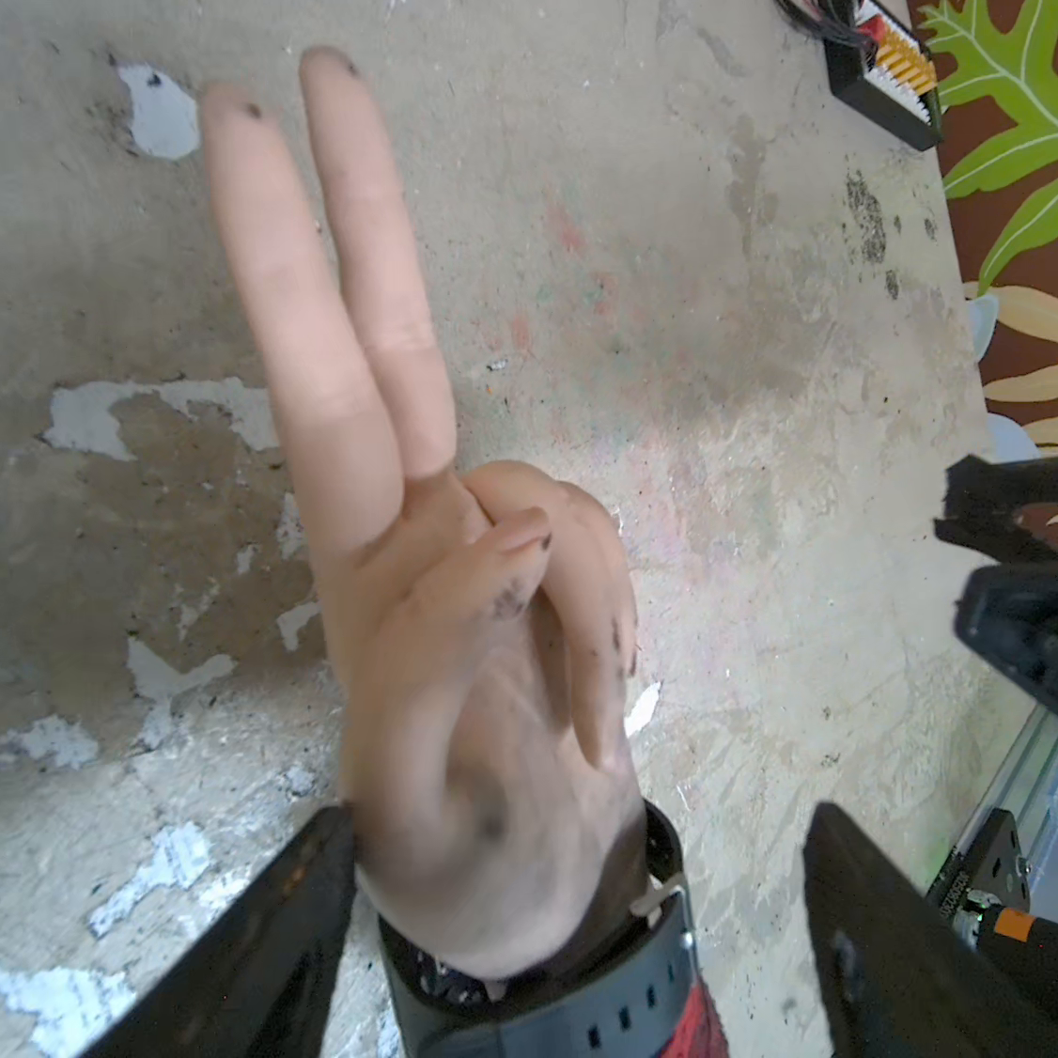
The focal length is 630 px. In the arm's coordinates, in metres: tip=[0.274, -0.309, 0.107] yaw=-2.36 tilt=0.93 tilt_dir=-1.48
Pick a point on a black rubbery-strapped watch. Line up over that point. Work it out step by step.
Black rubbery-strapped watch: at (609, 1013)
Going straight down, the gripper lands at: (349, 747)
Offset right in the picture ≈ 0.026 m
Offset up in the picture ≈ -0.038 m
Picture right, in the arm's axes = (cos(yaw), sin(yaw)) = (cos(-2.36), sin(-2.36)) = (-0.710, -0.704)
Picture up, in the arm's axes = (-sin(yaw), cos(yaw)) = (0.704, -0.710)
Move = offset right * picture right + offset up * picture up = 0.026 * (-0.710, -0.704) + (-0.038) * (0.704, -0.710) = (-0.045, 0.009) m
Target = tip + move = (0.274, -0.309) + (-0.045, 0.009) = (0.229, -0.300) m
Length of the move = sqrt((-0.045)^2 + 0.009^2) = 0.046 m
Lined up before the move (within 0.02 m)? 0.046 >= 0.02, so no
